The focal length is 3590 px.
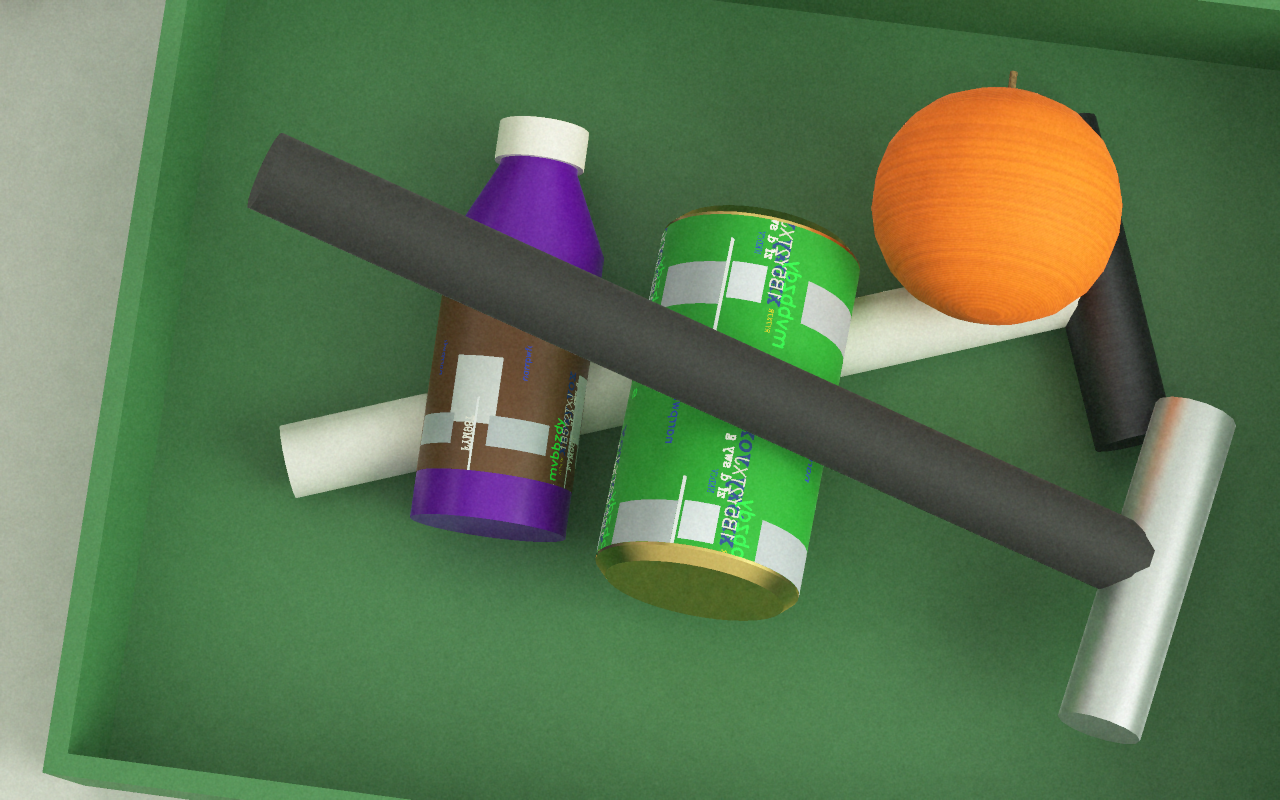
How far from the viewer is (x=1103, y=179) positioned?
113.2cm

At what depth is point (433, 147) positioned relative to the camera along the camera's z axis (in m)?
1.224

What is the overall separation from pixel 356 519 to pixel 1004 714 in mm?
226

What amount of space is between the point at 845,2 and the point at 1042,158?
122mm

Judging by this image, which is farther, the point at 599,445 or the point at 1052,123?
the point at 599,445

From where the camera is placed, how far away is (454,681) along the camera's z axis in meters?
1.195

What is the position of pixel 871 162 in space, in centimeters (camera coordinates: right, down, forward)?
(7.9, -8.1, 122.0)

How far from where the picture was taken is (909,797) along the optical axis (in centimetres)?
118.6

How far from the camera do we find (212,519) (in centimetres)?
120.5

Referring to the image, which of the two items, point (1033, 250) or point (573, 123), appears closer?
point (1033, 250)

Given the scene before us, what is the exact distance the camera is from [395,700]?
3.918 feet

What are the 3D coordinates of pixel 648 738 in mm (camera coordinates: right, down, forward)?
(3, 112, 1191)

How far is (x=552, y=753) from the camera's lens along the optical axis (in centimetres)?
119.0

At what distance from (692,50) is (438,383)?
15.3cm

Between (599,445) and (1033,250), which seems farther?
(599,445)

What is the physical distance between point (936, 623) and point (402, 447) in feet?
0.613

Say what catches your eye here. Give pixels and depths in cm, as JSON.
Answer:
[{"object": "can", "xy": [702, 473], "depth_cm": 112.3}]

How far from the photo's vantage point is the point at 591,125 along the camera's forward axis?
1224 mm
